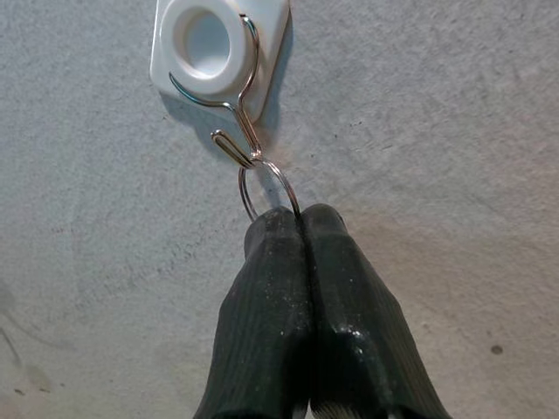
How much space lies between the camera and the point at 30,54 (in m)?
0.149

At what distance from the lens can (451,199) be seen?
11.6 centimetres

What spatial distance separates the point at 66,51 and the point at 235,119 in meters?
0.082

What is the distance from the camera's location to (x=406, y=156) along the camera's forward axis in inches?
4.50

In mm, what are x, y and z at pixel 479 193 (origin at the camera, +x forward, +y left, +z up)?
(113, -63, 4)

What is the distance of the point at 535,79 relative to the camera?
97 millimetres

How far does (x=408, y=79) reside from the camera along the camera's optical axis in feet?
0.346

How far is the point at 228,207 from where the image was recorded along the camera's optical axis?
144mm

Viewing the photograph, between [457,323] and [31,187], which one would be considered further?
[31,187]

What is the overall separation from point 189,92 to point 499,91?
94 mm

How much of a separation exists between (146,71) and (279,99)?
5.5 cm

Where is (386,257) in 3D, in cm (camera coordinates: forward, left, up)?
(12.9, -3.8, -1.9)

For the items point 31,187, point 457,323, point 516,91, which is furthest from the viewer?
point 31,187

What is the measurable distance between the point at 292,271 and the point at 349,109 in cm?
6.7

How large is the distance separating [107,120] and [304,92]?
0.087 meters

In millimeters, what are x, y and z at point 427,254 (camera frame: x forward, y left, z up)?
(125, -52, -17)

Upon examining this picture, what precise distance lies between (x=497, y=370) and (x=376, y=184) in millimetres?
87

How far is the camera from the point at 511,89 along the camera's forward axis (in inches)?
3.90

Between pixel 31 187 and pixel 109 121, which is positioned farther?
pixel 31 187

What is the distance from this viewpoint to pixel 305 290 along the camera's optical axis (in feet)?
0.212

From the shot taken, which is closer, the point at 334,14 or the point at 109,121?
the point at 334,14

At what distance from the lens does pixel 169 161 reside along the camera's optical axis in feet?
0.480

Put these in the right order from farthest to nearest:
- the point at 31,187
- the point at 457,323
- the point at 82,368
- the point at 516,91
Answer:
1. the point at 82,368
2. the point at 31,187
3. the point at 457,323
4. the point at 516,91
